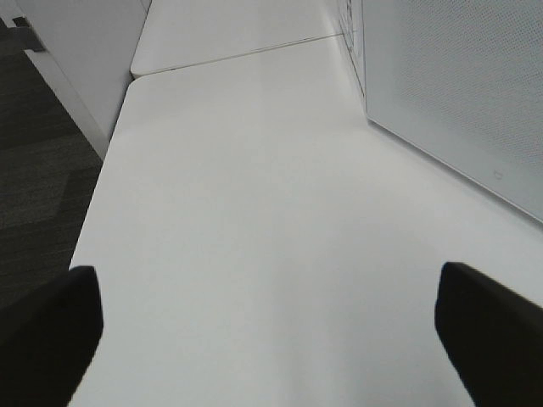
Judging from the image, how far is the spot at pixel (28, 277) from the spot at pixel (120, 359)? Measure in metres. Around 1.43 m, point to point.
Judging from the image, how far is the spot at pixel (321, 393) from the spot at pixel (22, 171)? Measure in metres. Around 2.13 m, point to point.
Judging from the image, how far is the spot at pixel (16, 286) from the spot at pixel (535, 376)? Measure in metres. Around 1.82 m, point to point.
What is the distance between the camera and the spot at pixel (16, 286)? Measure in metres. That's 1.57 m.
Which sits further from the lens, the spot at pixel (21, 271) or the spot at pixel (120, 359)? The more distant is the spot at pixel (21, 271).
